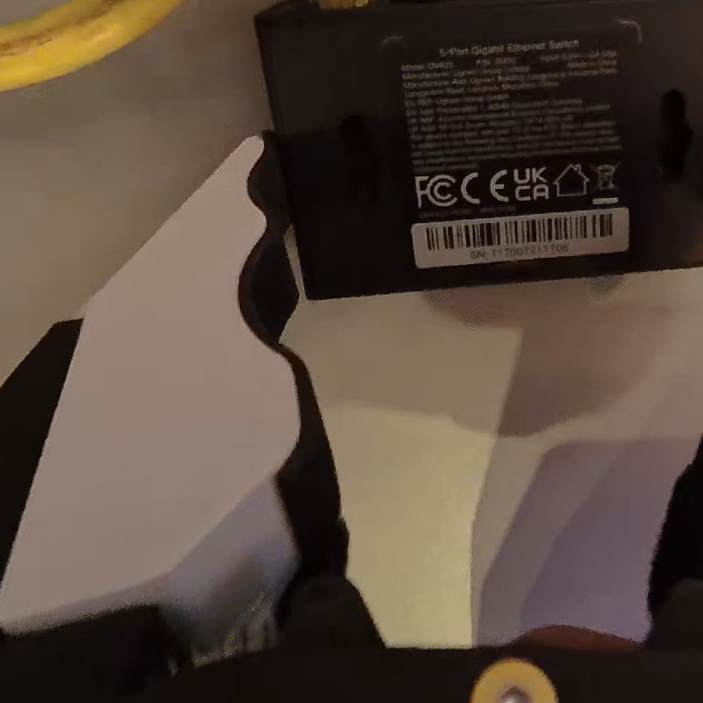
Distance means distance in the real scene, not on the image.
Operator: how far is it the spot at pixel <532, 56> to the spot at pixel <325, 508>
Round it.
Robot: 0.08 m
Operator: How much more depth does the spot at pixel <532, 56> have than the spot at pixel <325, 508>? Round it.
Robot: 0.02 m
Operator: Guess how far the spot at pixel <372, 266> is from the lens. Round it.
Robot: 0.13 m
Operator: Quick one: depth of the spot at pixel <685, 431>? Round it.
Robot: 0.17 m
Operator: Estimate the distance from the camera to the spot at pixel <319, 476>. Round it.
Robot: 0.08 m
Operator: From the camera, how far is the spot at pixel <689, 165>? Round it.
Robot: 0.12 m
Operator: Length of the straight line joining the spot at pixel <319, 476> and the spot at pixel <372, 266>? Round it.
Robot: 0.06 m
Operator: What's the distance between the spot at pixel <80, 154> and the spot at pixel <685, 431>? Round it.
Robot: 0.15 m
